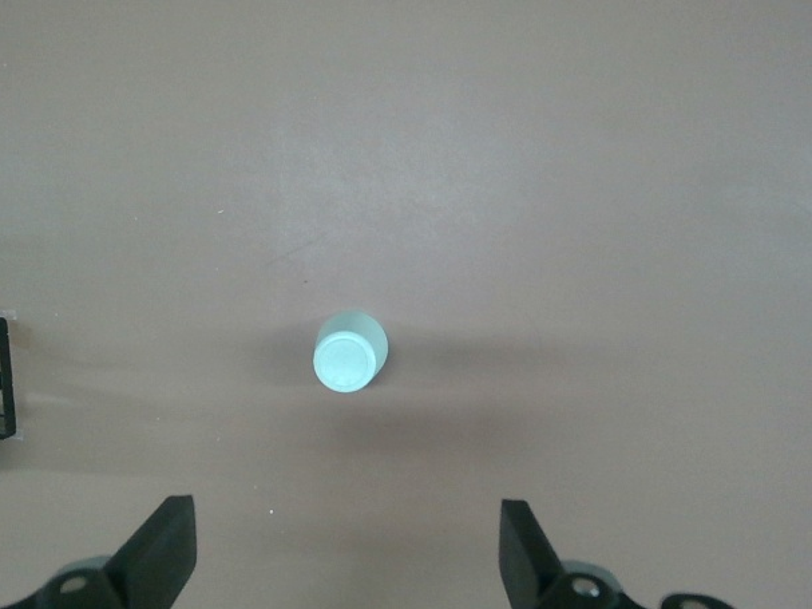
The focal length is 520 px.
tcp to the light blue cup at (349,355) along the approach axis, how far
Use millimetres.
296
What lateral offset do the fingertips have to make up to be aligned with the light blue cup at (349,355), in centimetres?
2.0 to the left
